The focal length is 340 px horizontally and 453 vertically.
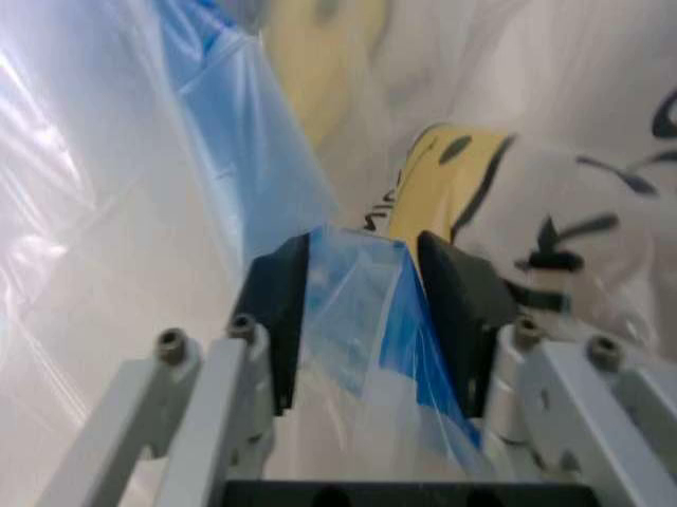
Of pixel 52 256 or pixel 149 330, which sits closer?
pixel 52 256

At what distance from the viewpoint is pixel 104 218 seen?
181mm

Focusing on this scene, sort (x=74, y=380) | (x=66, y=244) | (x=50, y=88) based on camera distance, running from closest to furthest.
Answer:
(x=50, y=88) → (x=66, y=244) → (x=74, y=380)

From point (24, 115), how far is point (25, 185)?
2.5 cm

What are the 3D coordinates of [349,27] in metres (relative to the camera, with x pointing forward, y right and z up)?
(0.205, 0.008, 0.102)

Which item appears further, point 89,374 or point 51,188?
point 89,374

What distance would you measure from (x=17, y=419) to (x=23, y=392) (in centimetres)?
1.8

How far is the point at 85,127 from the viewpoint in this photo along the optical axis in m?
0.16

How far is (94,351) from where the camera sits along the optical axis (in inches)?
8.66

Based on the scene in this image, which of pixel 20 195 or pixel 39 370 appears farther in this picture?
pixel 39 370

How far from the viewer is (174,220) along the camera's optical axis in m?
0.20

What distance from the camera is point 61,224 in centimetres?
17.4

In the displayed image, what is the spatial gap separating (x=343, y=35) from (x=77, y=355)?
8.78 inches

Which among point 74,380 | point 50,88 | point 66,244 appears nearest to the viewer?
point 50,88

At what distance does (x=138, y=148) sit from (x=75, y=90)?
0.03 meters

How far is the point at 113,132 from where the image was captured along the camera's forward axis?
0.16 metres

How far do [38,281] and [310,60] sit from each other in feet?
0.58

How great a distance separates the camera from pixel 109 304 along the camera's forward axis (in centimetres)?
20.9

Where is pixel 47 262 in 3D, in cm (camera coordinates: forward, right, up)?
(18.1, -15.4, -0.3)

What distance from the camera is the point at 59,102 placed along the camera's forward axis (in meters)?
0.15

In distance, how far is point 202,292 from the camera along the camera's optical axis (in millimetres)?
232

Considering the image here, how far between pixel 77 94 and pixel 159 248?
0.242ft

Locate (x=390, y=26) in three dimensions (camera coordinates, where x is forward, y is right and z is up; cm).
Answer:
(22.0, 3.5, 11.1)
